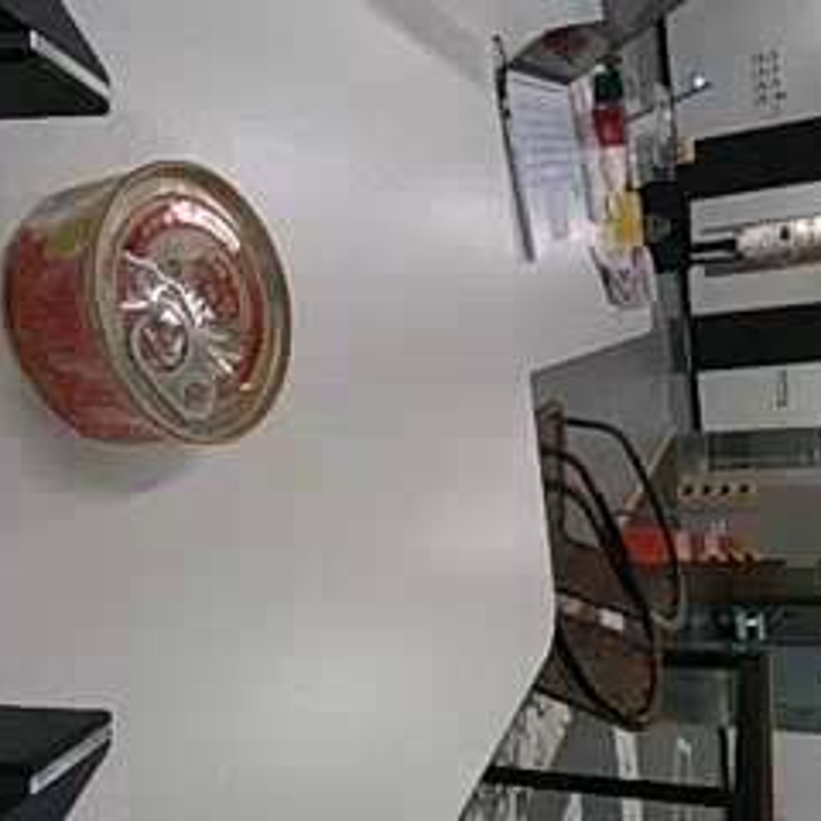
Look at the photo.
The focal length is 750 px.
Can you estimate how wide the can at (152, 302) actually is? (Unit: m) approximately 0.079m
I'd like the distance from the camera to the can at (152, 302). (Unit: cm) approximately 18.7cm
